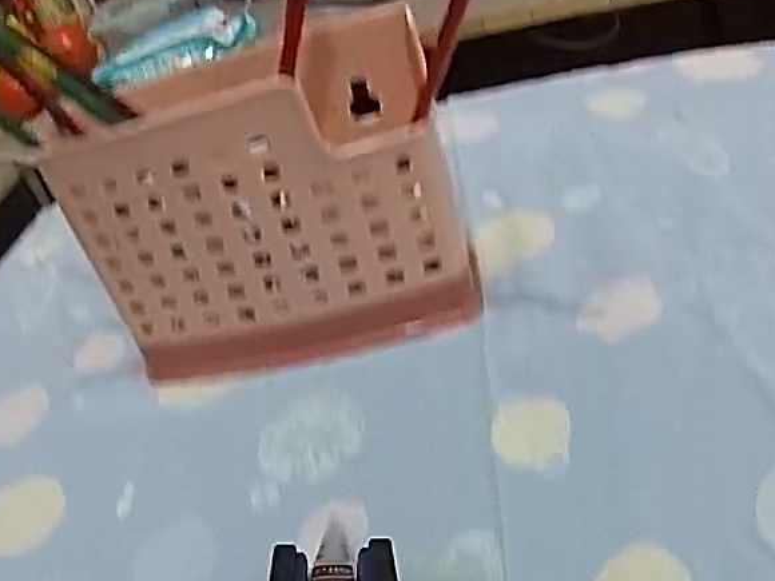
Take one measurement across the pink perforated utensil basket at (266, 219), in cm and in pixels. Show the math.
Physical size ≈ 15.8 cm
Edge pixels: (219, 60), (295, 363)
Size in the image = √((295 - 219)² + (363 - 60)²) = 312 px
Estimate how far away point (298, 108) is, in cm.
33.7
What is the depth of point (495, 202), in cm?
47.5
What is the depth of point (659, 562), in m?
0.267
